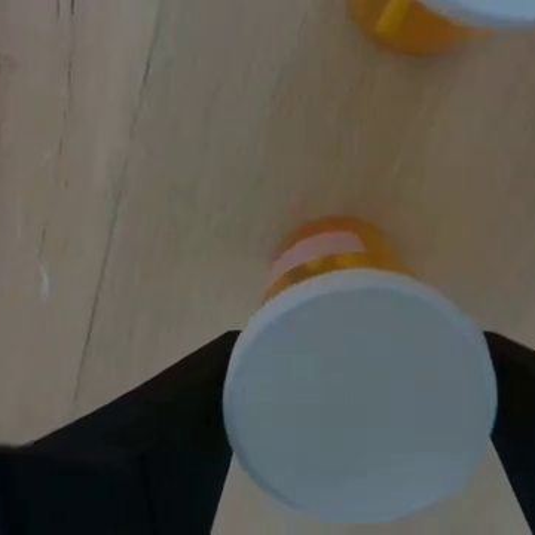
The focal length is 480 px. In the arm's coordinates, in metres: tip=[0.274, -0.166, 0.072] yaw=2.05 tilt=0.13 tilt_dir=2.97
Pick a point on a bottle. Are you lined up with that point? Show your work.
Bottle: at (360, 390)
Where the gripper would land: (367, 355)
Error right in the image ≈ -0.006 m
Error up in the image ≈ 0.008 m (measured in the arm's xy plane; from this camera angle, the point appears below the landing spot)
Image right, in the arm's axes = (cos(yaw), sin(yaw)) = (cos(2.05), sin(2.05)) = (-0.461, 0.887)
Image up, in the arm's axes = (-sin(yaw), cos(yaw)) = (-0.887, -0.461)
Move = error right * image right + error up * image up = -0.006 * (-0.461, 0.887) + 0.008 * (-0.887, -0.461) = (-0.004, -0.009) m
Goal = tip + move = (0.274, -0.166) + (-0.004, -0.009) = (0.270, -0.175) m
Distance to move = sqrt((-0.004)^2 + (-0.009)^2) = 0.010 m
Lined up (within 0.02 m)? 0.010 < 0.02, so yes
